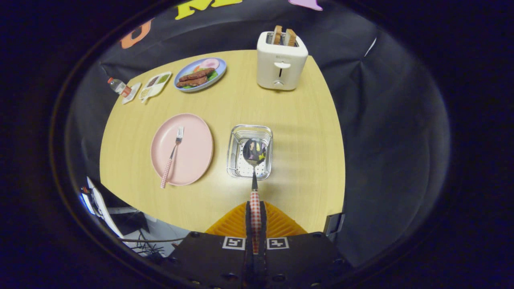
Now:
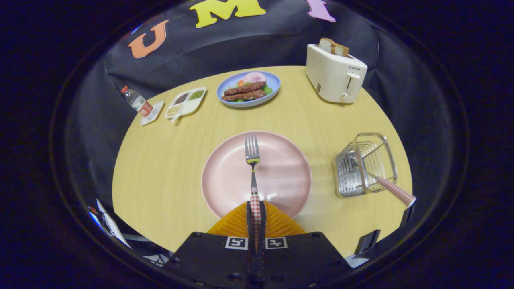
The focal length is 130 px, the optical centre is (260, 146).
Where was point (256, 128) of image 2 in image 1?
[192, 110]
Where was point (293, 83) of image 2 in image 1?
[242, 68]
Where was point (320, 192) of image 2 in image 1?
[220, 164]
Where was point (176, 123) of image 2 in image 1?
[145, 103]
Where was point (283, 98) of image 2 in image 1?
[224, 84]
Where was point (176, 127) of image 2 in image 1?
[145, 106]
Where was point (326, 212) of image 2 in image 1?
[222, 181]
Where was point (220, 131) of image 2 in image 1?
[170, 111]
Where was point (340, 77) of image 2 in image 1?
[269, 66]
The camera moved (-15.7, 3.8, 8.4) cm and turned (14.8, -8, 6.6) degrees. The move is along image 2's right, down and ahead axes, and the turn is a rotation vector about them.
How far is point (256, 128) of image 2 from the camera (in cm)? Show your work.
In image 1: (192, 110)
Lens distortion: too large to triangulate
Estimated depth ~ 30.7 cm
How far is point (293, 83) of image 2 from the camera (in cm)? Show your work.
In image 1: (242, 68)
Lens distortion: too large to triangulate
Estimated depth ~ 39.8 cm
